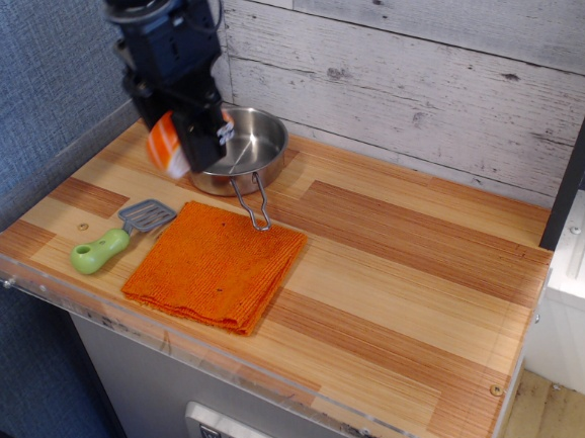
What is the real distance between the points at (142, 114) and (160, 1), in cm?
9.6
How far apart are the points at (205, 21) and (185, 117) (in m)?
0.057
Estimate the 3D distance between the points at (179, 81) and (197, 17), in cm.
3.8
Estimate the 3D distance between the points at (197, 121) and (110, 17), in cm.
7.3
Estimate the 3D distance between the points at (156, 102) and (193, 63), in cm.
5.0
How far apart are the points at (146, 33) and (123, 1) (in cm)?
1.9
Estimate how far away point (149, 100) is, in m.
0.398
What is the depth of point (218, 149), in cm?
40.6
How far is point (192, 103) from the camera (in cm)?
36.6
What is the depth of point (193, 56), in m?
0.365
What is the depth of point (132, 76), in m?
0.396
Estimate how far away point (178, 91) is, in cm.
35.7
